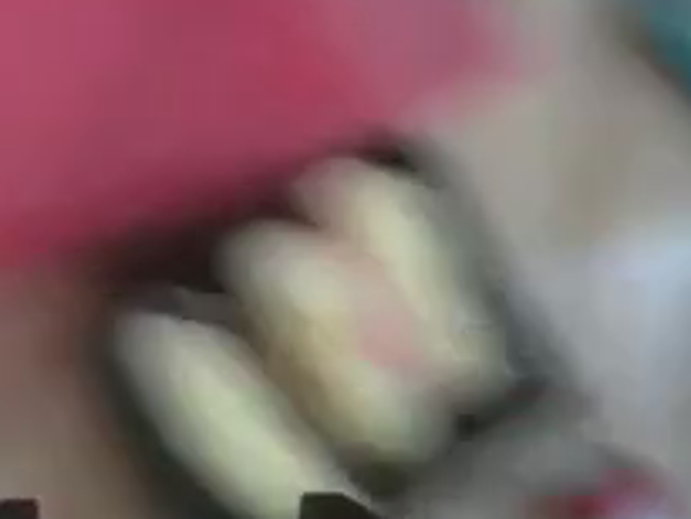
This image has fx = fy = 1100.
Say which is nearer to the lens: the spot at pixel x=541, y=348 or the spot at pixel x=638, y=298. the spot at pixel x=541, y=348
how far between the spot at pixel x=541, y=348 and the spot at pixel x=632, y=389 131 mm
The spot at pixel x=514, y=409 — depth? 393 mm
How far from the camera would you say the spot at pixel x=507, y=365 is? 393 mm
